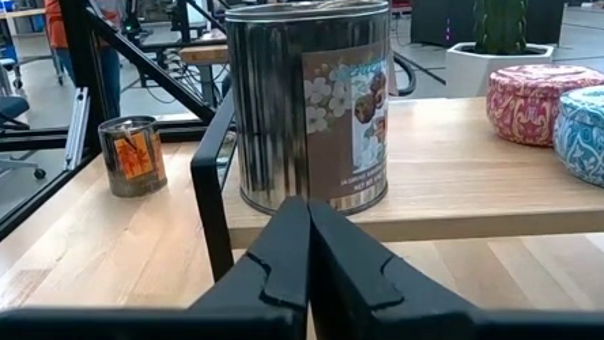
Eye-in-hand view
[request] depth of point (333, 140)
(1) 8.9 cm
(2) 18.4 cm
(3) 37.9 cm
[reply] (2)
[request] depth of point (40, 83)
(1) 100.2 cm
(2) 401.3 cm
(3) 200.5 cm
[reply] (2)
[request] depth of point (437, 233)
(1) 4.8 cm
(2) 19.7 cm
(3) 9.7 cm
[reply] (2)
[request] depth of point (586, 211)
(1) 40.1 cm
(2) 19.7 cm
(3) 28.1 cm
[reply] (2)
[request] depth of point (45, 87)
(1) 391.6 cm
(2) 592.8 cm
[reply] (1)
